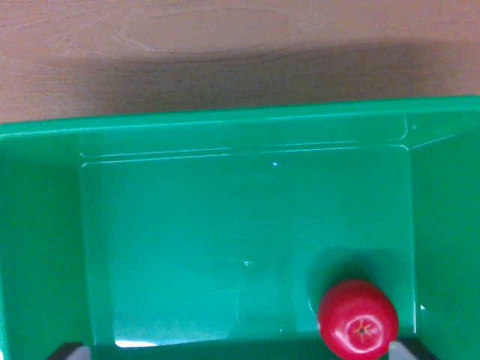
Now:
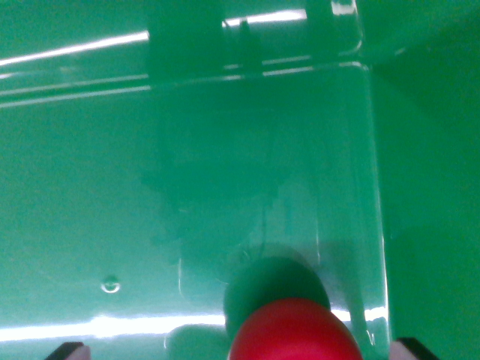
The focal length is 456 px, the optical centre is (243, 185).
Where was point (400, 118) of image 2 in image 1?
[425, 180]
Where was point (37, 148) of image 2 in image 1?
[219, 181]
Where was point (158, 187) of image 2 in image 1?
[281, 208]
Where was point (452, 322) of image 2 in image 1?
[448, 296]
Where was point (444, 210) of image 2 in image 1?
[445, 232]
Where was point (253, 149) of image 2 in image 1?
[337, 191]
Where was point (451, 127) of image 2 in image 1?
[450, 188]
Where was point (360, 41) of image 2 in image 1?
[404, 137]
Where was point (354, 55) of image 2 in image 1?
[400, 143]
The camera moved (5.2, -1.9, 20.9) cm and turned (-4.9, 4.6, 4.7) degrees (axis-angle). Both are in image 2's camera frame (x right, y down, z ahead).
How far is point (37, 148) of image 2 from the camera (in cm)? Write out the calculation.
Match in image 1: (219, 181)
Lens distortion: small
Without the rotation = (219, 181) rotated by (4.9, -4.6, -4.7) degrees = (180, 145)
Shift in x = 180 − 37 = 143 px
Pixels from centre = 180 − 243 = -63 px
Depth = (focal length × move right − pixels from centre × move ahead) ÷ shift = (456 × 5.2 − (-63) × 20.9) ÷ 143 = (2371.2 − (-1316.7)) ÷ 143 = 3687.9 ÷ 143 = 25.8 cm
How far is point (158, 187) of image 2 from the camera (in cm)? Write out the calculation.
Match in image 1: (281, 208)
Lens distortion: small
Without the rotation = (281, 208) rotated by (4.9, -4.6, -4.7) degrees = (244, 167)
Shift in x = 244 − 158 = 86 px
Pixels from centre = 244 − 243 = 1 px
Depth = (focal length × move right − pixels from centre × move ahead) ÷ shift = (456 × 5.2 − 1 × 20.9) ÷ 86 = (2371.2 − 20.9) ÷ 86 = 2350.3 ÷ 86 = 27.3 cm
